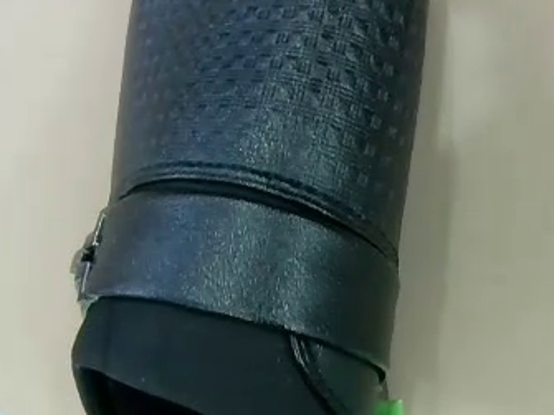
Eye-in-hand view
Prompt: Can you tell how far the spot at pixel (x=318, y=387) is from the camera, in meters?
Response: Maybe 0.104 meters.

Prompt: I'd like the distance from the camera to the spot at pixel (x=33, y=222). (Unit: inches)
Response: Its depth is about 9.6 inches.

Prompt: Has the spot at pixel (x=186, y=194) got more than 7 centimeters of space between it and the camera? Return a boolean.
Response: True

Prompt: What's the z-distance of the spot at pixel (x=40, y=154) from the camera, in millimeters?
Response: The depth is 233 millimeters.

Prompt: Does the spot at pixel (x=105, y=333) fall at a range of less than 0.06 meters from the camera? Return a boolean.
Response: False

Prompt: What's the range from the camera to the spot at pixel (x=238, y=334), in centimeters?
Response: About 10.1 centimeters from the camera.

